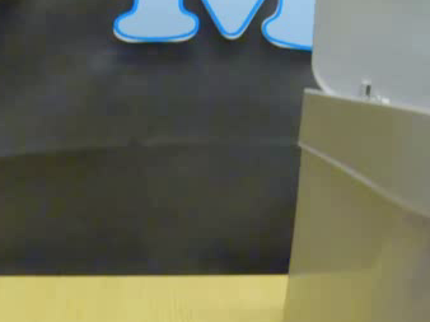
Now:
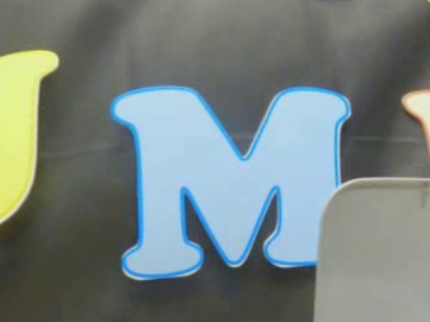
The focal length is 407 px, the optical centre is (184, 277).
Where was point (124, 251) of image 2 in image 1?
[117, 16]
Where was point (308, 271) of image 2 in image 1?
[305, 53]
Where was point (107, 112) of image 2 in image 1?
out of view
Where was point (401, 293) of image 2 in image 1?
[400, 24]
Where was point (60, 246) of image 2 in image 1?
[51, 18]
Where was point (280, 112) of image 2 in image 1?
out of view
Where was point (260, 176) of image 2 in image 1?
out of view
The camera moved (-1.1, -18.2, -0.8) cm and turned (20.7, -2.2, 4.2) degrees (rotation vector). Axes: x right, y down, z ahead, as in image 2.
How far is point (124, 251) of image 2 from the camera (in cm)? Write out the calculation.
In image 1: (117, 16)
Lens distortion: too large to triangulate
Depth by eye ≈ 65.1 cm
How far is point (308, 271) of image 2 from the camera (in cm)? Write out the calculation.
In image 1: (305, 53)
Lens distortion: too large to triangulate
Depth by eye ≈ 67.9 cm
